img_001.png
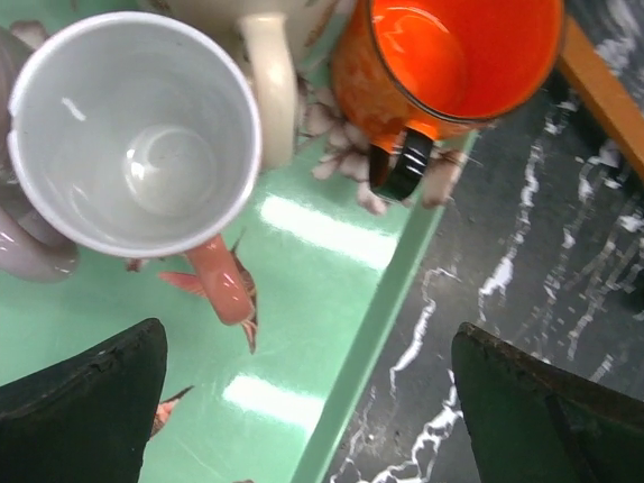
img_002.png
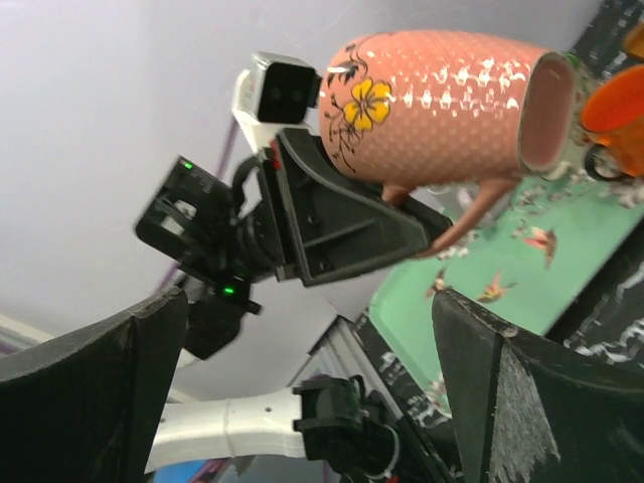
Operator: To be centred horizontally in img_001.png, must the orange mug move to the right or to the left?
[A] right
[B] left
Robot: B
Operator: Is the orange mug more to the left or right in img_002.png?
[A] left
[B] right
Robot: B
